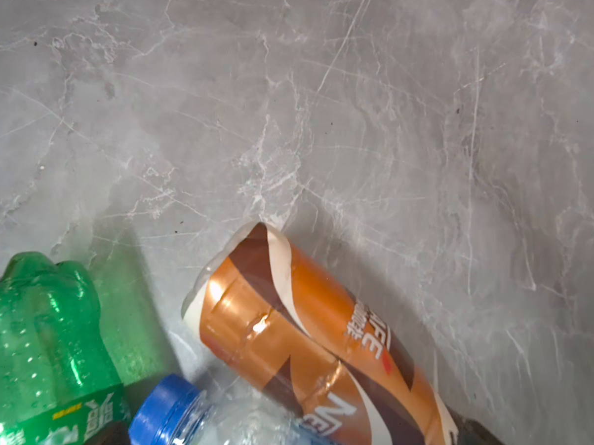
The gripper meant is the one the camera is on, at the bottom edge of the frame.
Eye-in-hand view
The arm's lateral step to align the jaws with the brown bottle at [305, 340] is 0.7 cm to the right.
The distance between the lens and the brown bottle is 12.6 cm.
